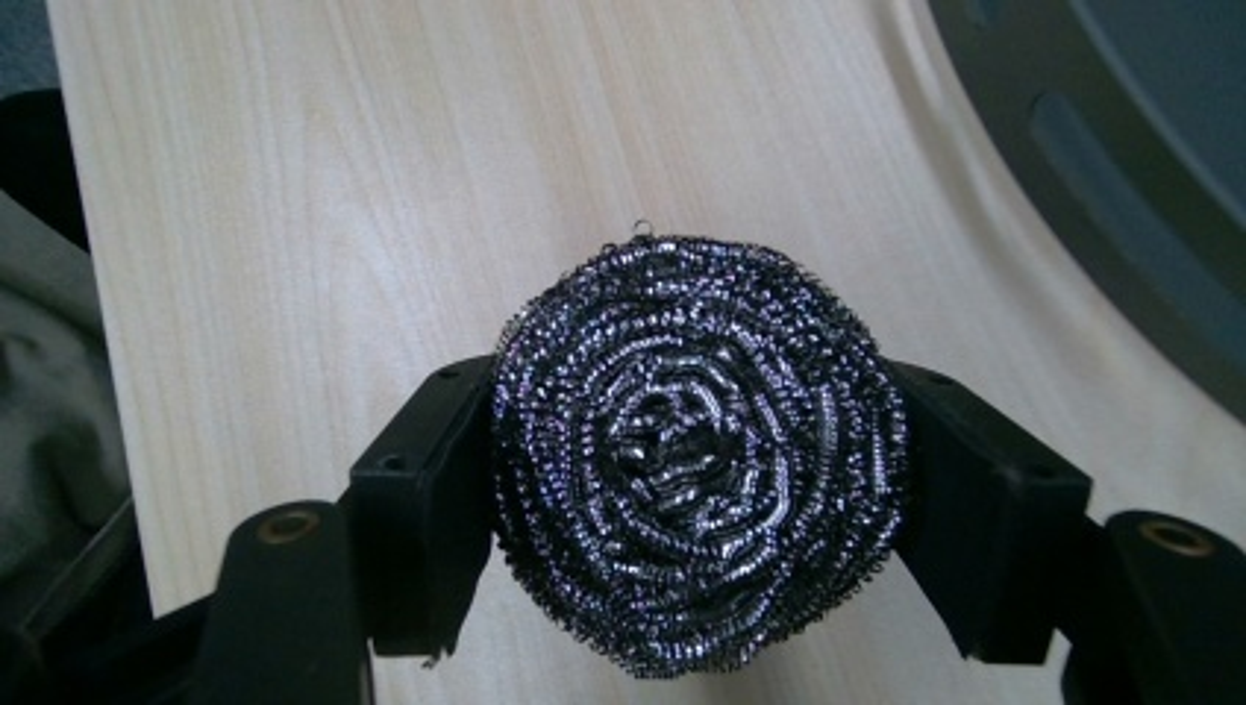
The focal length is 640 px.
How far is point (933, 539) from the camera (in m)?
0.08
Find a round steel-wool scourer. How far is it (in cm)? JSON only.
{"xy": [703, 430], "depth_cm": 6.9}
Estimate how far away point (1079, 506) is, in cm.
6.2
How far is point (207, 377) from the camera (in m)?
0.17
